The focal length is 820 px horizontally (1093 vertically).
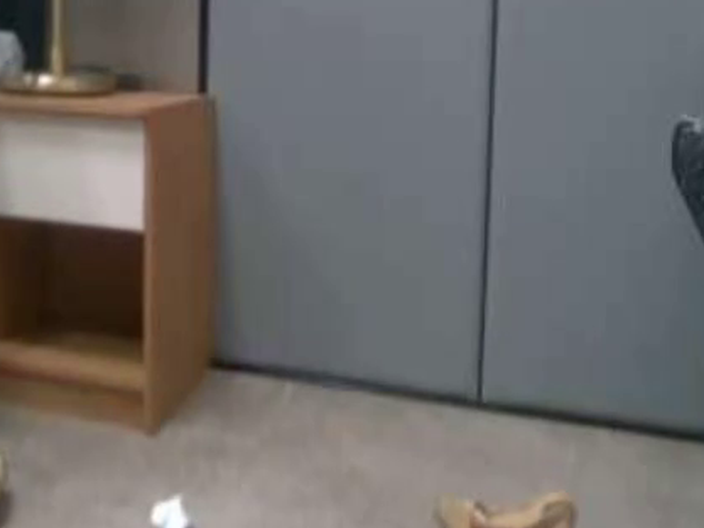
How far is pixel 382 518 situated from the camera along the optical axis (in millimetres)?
1267

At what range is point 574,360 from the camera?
1585 mm

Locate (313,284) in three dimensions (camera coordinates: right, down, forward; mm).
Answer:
(-82, 28, 1673)

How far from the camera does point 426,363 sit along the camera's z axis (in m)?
1.650

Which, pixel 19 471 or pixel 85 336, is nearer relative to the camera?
pixel 19 471

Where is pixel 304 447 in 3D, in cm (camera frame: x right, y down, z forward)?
(-8.5, 23.1, 144.3)

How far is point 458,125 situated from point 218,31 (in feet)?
1.612

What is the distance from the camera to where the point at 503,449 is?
4.899 feet

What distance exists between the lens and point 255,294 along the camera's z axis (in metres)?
1.706

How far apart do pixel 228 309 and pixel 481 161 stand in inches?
22.27

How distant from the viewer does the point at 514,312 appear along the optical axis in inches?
62.74

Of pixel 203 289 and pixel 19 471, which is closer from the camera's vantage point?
pixel 19 471

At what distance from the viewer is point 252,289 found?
170.6 cm

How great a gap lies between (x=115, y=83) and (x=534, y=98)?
2.575 ft

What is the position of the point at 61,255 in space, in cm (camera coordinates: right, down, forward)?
(-61.6, -1.1, 170.0)

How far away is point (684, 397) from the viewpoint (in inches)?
61.06

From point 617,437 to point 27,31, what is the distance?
129.2 cm

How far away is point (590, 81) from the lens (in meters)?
1.482

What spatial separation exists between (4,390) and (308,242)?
24.50 inches

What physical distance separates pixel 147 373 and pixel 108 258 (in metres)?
0.312
